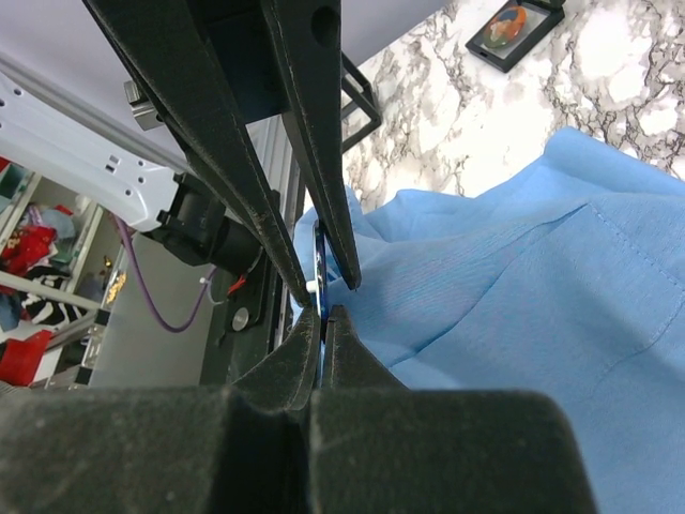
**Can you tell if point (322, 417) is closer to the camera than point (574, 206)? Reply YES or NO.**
YES

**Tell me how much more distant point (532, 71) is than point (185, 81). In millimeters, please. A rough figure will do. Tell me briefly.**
That's about 276mm.

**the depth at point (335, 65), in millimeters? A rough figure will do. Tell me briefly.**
I'd say 115mm.

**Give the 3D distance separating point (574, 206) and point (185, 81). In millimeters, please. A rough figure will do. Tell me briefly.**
Approximately 259mm.

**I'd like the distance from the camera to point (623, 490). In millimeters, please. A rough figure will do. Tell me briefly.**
Roughly 223mm.

